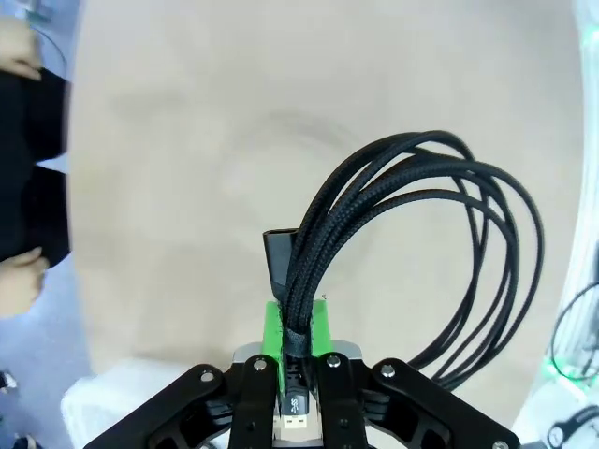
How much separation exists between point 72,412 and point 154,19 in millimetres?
416

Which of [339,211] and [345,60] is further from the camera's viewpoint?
[345,60]

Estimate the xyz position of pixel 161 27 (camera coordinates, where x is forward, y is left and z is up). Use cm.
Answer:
(28.2, 14.0, 20.7)

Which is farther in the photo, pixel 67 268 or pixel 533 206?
pixel 67 268

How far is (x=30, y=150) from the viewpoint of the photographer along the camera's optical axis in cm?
38.1

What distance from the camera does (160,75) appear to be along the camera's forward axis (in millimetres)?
294

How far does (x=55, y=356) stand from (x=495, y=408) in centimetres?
196.5

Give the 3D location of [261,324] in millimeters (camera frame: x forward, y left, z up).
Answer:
(345, 39, -98)

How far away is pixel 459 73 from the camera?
282mm

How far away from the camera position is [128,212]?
0.326m

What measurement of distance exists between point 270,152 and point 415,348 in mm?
257

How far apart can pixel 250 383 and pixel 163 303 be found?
0.947 feet

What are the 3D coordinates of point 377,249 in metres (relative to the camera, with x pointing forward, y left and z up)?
(0.322, -0.076, -0.018)

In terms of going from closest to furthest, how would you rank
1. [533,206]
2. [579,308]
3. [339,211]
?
1. [339,211]
2. [533,206]
3. [579,308]

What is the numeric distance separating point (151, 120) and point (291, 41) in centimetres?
15.7

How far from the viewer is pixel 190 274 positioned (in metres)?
0.337

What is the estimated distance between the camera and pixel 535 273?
12.59 inches

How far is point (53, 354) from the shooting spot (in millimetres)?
1413

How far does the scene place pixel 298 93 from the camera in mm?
294

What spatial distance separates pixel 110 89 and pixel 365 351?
392 millimetres

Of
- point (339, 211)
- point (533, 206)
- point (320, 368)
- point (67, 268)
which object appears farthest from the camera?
point (67, 268)

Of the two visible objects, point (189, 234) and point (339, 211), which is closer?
point (339, 211)

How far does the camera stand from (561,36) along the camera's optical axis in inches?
10.25
